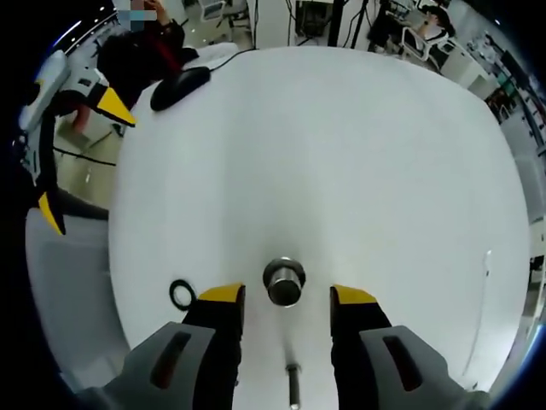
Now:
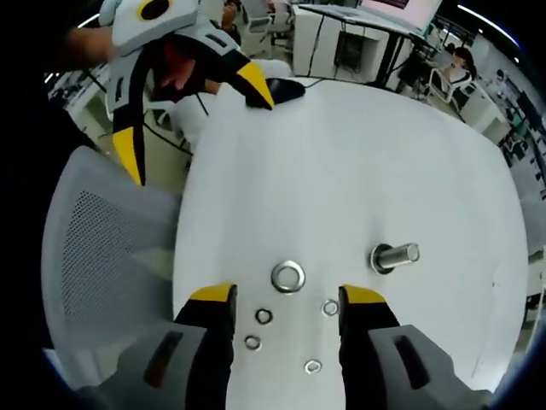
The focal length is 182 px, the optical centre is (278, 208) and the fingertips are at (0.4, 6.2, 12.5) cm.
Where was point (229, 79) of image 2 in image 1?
[98, 111]
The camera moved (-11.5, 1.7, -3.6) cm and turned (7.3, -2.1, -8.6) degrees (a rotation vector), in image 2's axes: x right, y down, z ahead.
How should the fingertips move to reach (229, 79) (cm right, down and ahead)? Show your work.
Same point in image 1: (98, 111)
Lens distortion: too large to triangulate
Estimated depth ≈ 13.2 cm
Right of the camera ≈ -4.5 cm
Down from the camera ≈ -11.9 cm
From the fingertips = (right, down, depth) - fingertips = (-4.5, -11.9, 13.2) - (0.4, 6.2, 12.5) = (-4.9, -18.1, 0.7) cm
Between the fingers? no
